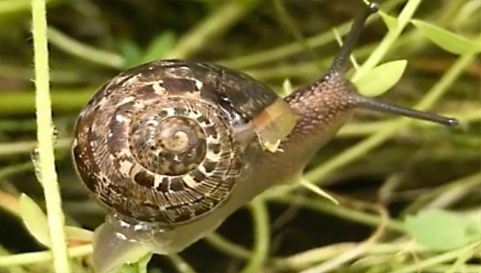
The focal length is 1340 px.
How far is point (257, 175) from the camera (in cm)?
20.3
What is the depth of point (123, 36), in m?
0.27
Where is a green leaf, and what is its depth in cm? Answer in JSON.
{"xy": [381, 78], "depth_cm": 19.0}
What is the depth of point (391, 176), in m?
0.25
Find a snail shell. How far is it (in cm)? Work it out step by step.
Pixel: (172, 138)
Edge pixels: (78, 172), (282, 101)
Size in pixels = √((282 − 78)² + (172 − 101)²) = 216 px
True size ≈ 3.1 cm
Distance = focal length × true size ÷ size in pixels = 1340 × 3.1 ÷ 216 = 19.2 cm
